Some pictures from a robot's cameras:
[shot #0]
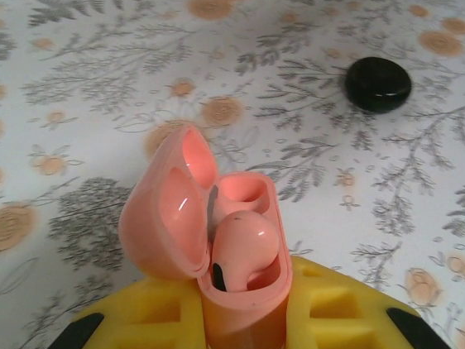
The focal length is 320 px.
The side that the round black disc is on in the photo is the right.
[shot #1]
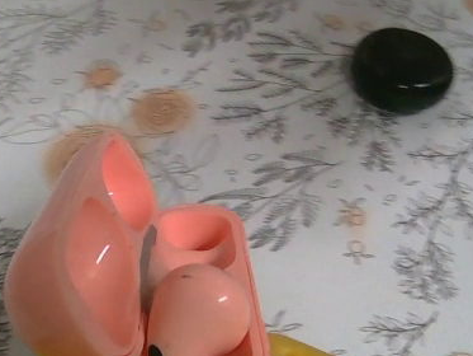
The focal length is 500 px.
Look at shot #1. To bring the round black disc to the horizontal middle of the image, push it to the left.
